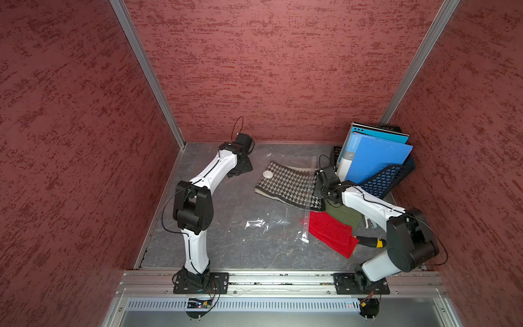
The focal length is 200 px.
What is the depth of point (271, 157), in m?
1.163
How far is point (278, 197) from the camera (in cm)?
96.1
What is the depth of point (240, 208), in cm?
98.0
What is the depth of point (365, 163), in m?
0.902
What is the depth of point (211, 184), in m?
0.545
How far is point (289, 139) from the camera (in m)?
1.244
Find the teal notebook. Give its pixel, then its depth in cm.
(366, 129), 87.8 cm
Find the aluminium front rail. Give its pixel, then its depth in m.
(243, 284), 0.765 m
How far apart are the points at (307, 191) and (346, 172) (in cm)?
20.9
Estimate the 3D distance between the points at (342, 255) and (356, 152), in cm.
44.5
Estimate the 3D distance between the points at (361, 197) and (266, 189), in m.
0.512
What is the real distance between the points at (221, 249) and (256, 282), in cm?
19.2
